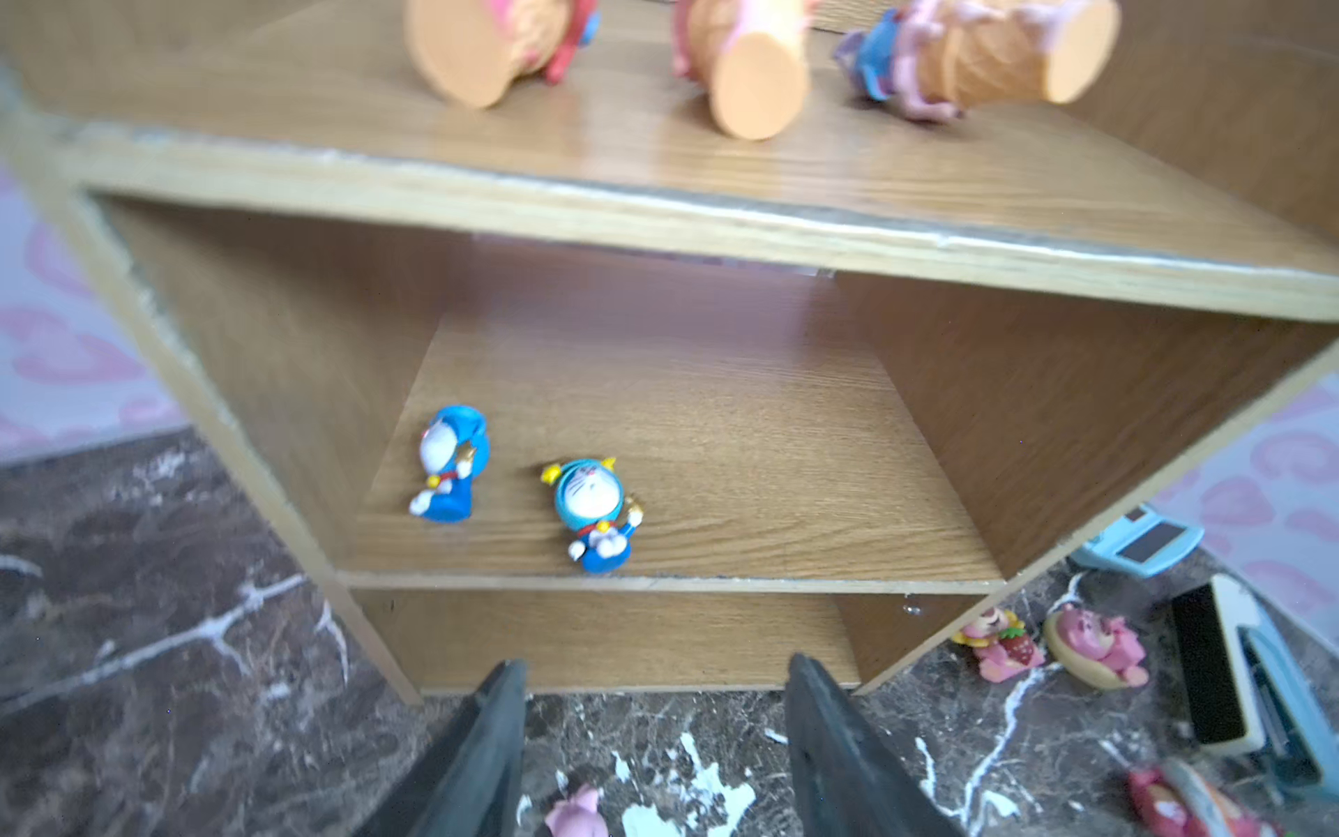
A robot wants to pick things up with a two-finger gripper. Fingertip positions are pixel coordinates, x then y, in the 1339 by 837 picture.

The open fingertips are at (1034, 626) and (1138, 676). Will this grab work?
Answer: Yes

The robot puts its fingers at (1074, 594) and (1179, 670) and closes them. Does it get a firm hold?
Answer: No

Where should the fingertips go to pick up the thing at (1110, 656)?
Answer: [[1036, 607], [1142, 689]]

